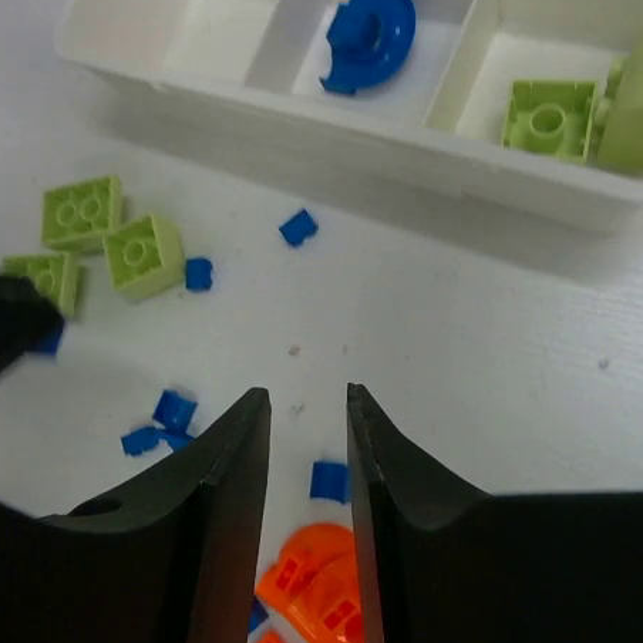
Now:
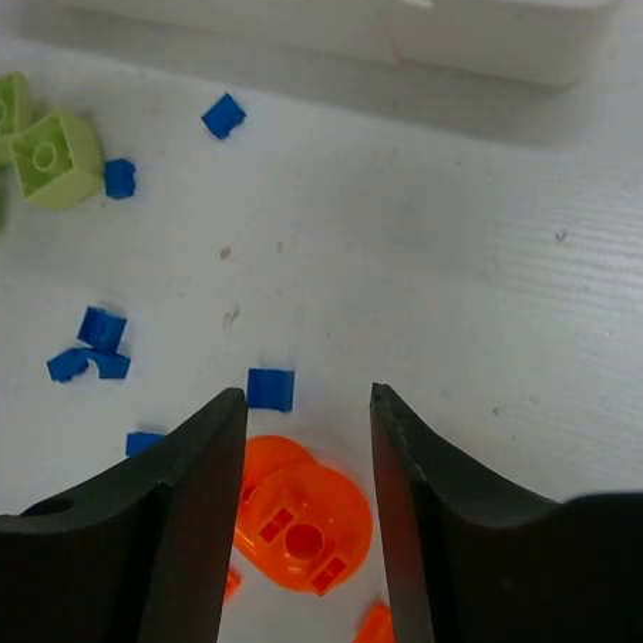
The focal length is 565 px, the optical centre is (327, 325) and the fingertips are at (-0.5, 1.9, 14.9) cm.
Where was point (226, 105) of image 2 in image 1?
[302, 219]
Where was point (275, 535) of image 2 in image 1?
[337, 624]
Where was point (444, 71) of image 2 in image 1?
[501, 207]
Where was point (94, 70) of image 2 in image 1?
[180, 173]
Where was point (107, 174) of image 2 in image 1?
[188, 270]
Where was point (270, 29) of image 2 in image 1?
[348, 159]
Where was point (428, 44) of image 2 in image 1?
[490, 191]
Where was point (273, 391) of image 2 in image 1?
[335, 483]
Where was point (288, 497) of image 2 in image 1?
[350, 588]
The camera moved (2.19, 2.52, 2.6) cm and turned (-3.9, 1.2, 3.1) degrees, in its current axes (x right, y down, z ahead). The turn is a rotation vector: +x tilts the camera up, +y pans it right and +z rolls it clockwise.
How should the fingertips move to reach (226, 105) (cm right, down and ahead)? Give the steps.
In image 1: (302, 219)
Lens distortion: small
With the camera's turn undone = (302, 219) rotated by (3.9, -1.2, -3.1) degrees = (283, 180)
Parallax in y = 180 - 105 = 75 px
Pixels from centre = 180 - 325 = -145 px
Depth = (focal length × move down - pixels from centre × move ahead) / parallax = (565 × 2.52 - (-145) × 2.6) / 75 = (1423.8 - (-377)) / 75 = 1800.8 / 75 = 24.0 cm
Right of the camera = (x - centre x) × depth / focal length = (226 - 327) × 24.0 / 565 = -4.3 cm
Down from the camera = (y - centre y) × depth / focal length = (105 - 325) × 24.0 / 565 = -9.3 cm
From the fingertips = (right, down, depth) - fingertips = (-4.3, -9.3, 24.0) - (-0.5, 1.9, 14.9) = (-3.8, -11.2, 9.1) cm
Between the fingers? no
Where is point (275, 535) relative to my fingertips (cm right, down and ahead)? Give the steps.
In image 1: (337, 624)
Lens distortion: small
With the camera's turn undone = (337, 624) rotated by (3.9, -1.2, -3.1) degrees = (340, 576)
Parallax in x = 340 - 275 = 65 px
Pixels from centre = 340 - 327 = 13 px
Depth = (focal length × move right - pixels from centre × move ahead) / parallax = (565 × 2.19 - 13 × 2.6) / 65 = (1237.35 - 33.8) / 65 = 1203.55 / 65 = 18.5 cm
Right of the camera = (x - centre x) × depth / focal length = (275 - 327) × 18.5 / 565 = -1.7 cm
Down from the camera = (y - centre y) × depth / focal length = (535 - 325) × 18.5 / 565 = 6.9 cm
From the fingertips = (right, down, depth) - fingertips = (-1.7, 6.9, 18.5) - (-0.5, 1.9, 14.9) = (-1.2, 5.0, 3.6) cm
Between the fingers? no
